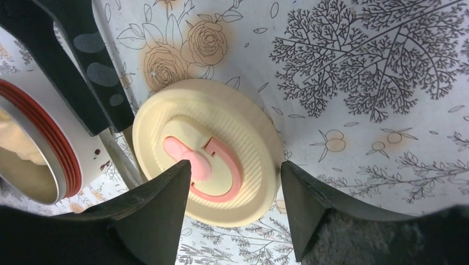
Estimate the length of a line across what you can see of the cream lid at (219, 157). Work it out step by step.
Real size ≈ 10.6 cm
Opposite edges: (153, 96), (270, 205)
Size in pixels = √((270 − 153)² + (205 − 96)²) = 160 px
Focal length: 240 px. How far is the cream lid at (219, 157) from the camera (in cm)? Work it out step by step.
Distance = focal length × real size / size in pixels = 240 × 10.6 / 160 = 15.9 cm
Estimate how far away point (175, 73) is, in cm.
16.5
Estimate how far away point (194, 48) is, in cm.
15.0
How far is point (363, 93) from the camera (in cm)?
12.4
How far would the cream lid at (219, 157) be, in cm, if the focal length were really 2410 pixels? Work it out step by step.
Distance = focal length × real size / size in pixels = 2410 × 10.6 / 160 = 159.7 cm
